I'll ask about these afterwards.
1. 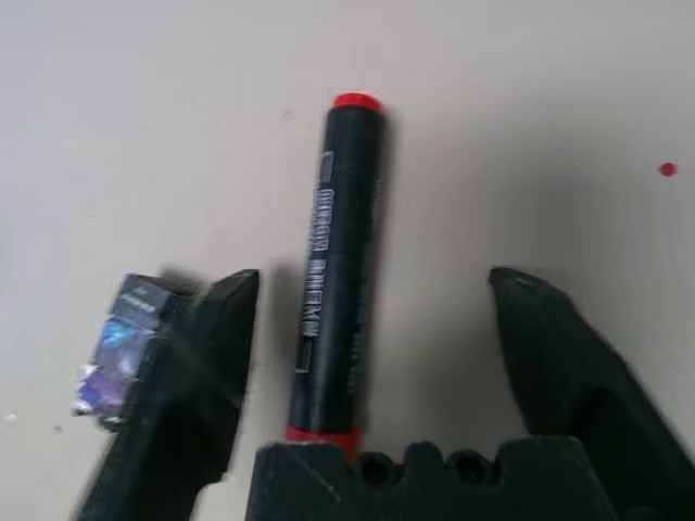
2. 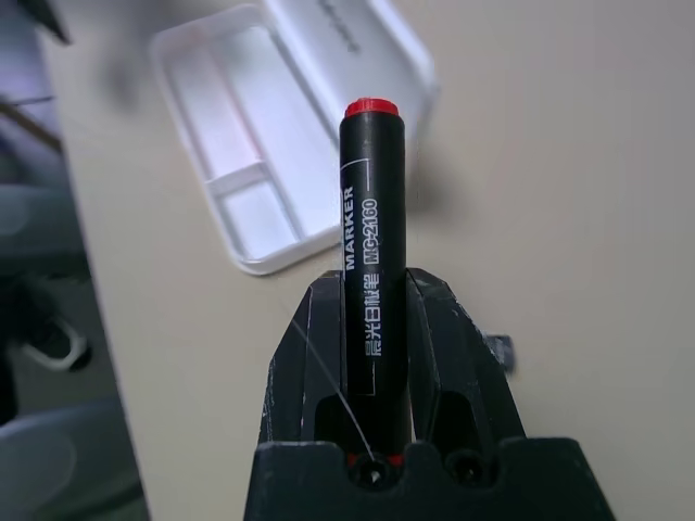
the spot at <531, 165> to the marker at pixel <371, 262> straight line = 202 millimeters.
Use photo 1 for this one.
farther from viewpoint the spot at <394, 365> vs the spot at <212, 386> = The spot at <394, 365>.
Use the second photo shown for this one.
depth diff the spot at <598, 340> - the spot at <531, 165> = -42 millimeters.
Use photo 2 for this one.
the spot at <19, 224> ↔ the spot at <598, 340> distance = 480 millimeters.
